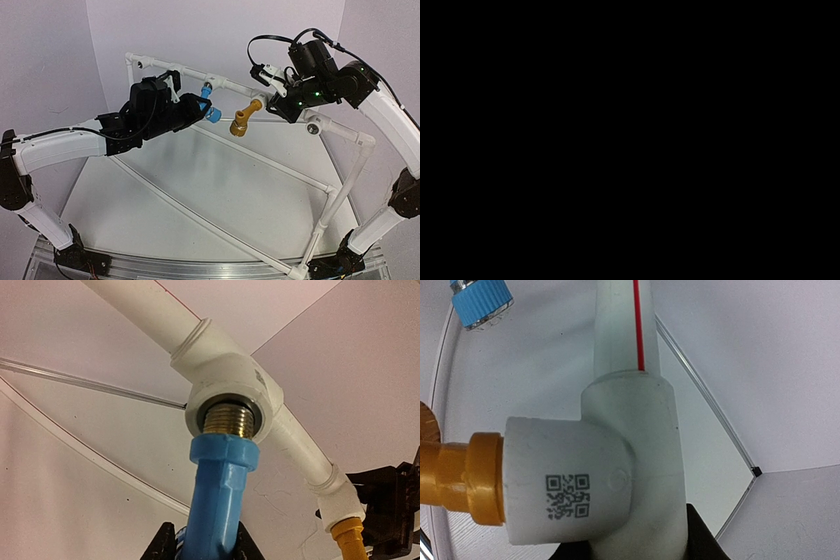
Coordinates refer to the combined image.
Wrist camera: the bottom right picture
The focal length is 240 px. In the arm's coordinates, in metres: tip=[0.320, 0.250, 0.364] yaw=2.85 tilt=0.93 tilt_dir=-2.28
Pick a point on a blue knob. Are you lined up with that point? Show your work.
Blue knob: pixel (482, 290)
Where the gripper would land if lowered straight down: (644, 513)
Error right in the image ~ -0.093 m
Error up in the image ~ 0.112 m
Image right, in the arm's axes = (cos(yaw), sin(yaw)) = (cos(2.85), sin(2.85)) = (-0.958, 0.287)
Image up, in the arm's axes = (-sin(yaw), cos(yaw)) = (-0.287, -0.958)
Move = error right * image right + error up * image up = -0.093 * (-0.958, 0.287) + 0.112 * (-0.287, -0.958) = (0.057, -0.134) m
New position = tip + move = (0.320, 0.250) + (0.057, -0.134) = (0.377, 0.116) m
Distance to move = sqrt(0.057**2 + (-0.134)**2) = 0.146 m
Lined up (within 0.02 m)? 0.146 >= 0.02, so no
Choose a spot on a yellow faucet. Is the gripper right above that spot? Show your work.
Yellow faucet: pixel (462, 483)
Where the gripper would land if lowered straight down: (644, 513)
Error right in the image ~ -0.067 m
Error up in the image ~ 0.011 m
Image right, in the arm's axes = (cos(yaw), sin(yaw)) = (cos(2.85), sin(2.85)) = (-0.958, 0.287)
Image up, in the arm's axes = (-sin(yaw), cos(yaw)) = (-0.287, -0.958)
Move = error right * image right + error up * image up = -0.067 * (-0.958, 0.287) + 0.011 * (-0.287, -0.958) = (0.061, -0.030) m
New position = tip + move = (0.320, 0.250) + (0.061, -0.030) = (0.381, 0.220) m
Distance to move = sqrt(0.061**2 + (-0.030)**2) = 0.068 m
Lined up (within 0.02 m)? 0.068 >= 0.02, so no
